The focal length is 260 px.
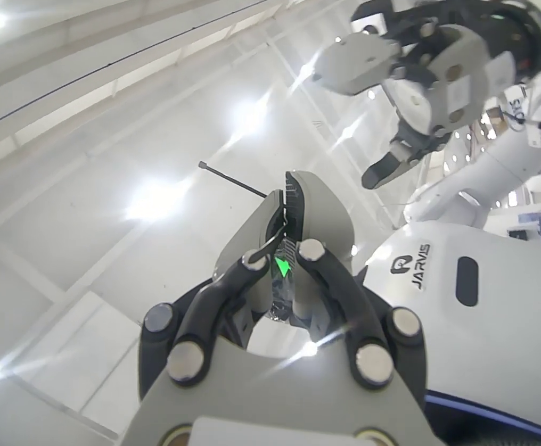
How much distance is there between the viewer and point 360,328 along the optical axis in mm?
66

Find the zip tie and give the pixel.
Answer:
(232, 179)

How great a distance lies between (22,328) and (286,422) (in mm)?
5483

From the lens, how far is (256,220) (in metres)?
0.11

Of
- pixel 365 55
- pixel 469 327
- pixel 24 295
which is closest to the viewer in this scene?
pixel 365 55

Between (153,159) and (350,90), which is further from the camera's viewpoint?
(153,159)

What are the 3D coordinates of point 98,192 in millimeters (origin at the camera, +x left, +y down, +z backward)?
(2758, -471, -4049)

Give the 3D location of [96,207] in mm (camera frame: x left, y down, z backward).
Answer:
(2787, -238, -4066)

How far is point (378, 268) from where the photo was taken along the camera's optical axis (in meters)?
0.40

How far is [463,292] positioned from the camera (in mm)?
297

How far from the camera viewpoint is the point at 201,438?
0.05m

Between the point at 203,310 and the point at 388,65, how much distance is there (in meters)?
0.18

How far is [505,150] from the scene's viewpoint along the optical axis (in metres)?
0.39

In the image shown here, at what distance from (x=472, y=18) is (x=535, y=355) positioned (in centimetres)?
31.5

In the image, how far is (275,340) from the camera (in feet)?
13.27

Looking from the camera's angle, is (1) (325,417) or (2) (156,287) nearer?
(1) (325,417)

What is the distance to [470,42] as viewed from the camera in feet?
0.46

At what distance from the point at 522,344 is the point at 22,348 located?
5615 mm
